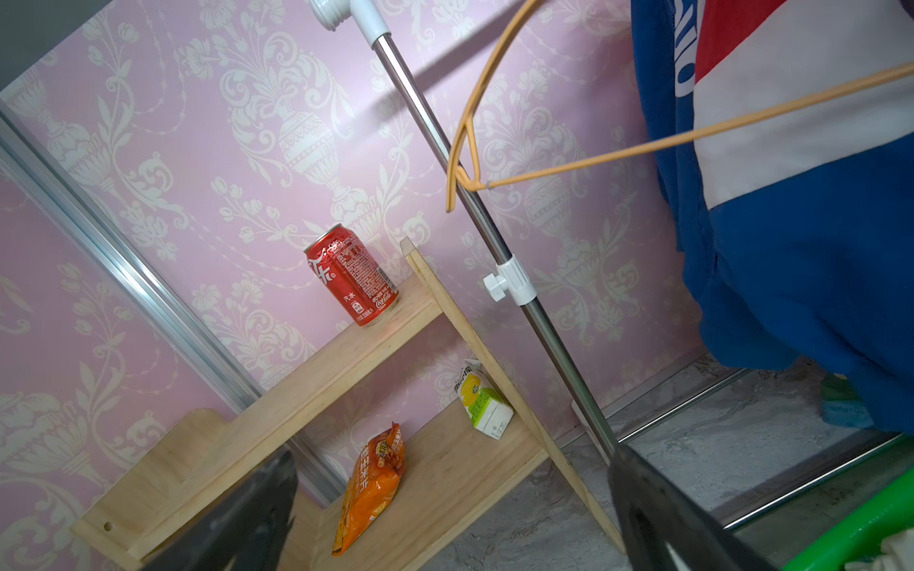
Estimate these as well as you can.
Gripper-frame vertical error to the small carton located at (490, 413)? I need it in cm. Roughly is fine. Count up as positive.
-25
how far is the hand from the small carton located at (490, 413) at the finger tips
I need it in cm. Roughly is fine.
35
